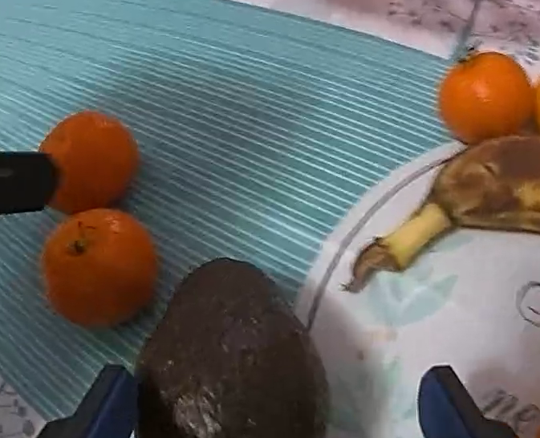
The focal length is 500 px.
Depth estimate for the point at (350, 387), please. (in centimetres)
15.7 centimetres
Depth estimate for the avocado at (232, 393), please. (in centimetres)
10.1 centimetres
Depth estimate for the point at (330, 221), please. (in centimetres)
18.8 centimetres
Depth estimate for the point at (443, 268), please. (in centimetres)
17.1 centimetres
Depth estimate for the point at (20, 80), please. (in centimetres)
27.6 centimetres
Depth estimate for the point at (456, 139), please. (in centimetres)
19.5 centimetres
